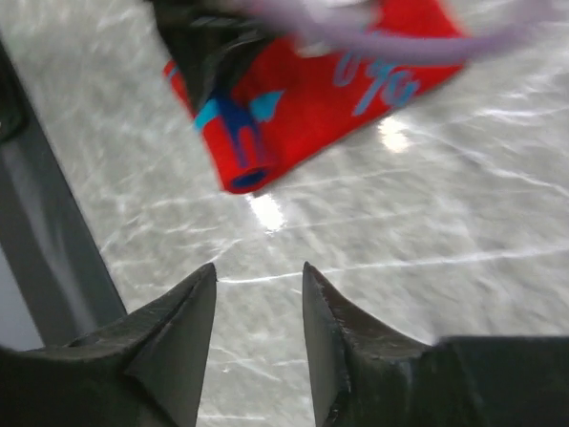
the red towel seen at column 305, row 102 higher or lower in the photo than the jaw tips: higher
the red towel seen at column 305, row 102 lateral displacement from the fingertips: right by 3 centimeters
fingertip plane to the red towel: 20 centimeters
